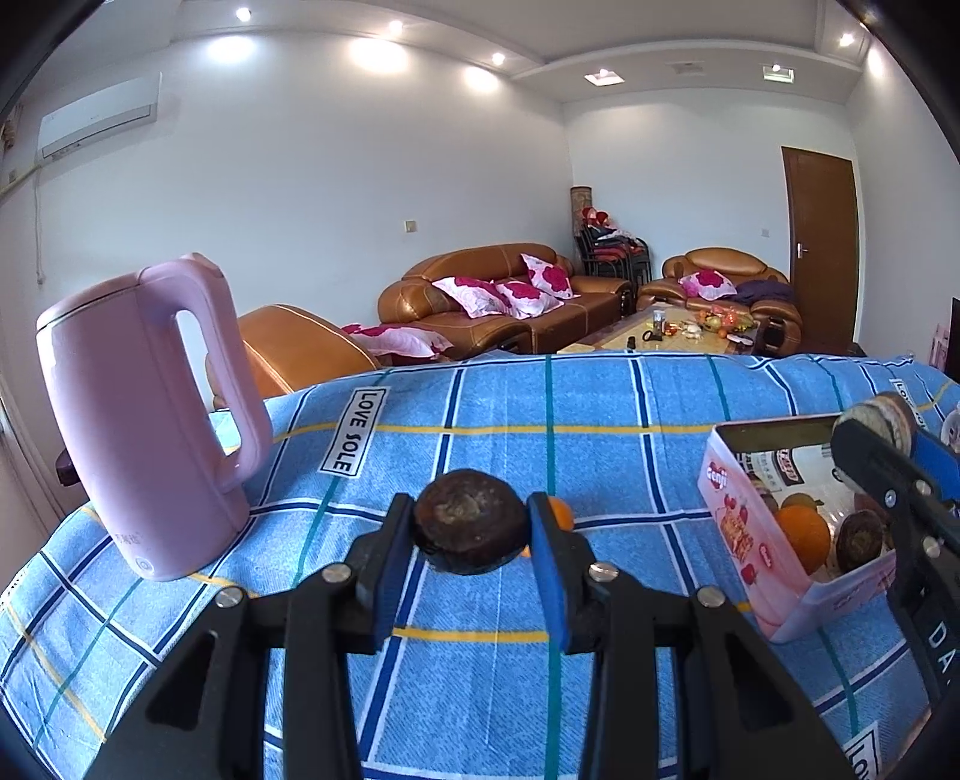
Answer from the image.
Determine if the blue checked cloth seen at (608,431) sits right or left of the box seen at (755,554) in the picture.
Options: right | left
left
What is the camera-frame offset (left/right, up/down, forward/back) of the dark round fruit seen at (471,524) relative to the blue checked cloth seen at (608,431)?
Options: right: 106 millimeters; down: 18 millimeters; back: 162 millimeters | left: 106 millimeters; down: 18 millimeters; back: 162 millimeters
left: 106 millimeters; down: 18 millimeters; back: 162 millimeters
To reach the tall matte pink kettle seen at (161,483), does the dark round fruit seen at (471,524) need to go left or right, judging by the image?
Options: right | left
left
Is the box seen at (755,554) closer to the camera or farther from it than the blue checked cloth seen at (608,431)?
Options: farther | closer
closer
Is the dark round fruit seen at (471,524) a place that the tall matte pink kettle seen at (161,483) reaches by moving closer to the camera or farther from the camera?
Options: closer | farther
closer
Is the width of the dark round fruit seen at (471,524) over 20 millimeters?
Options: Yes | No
Yes
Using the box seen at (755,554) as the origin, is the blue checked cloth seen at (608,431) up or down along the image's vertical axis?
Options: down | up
up
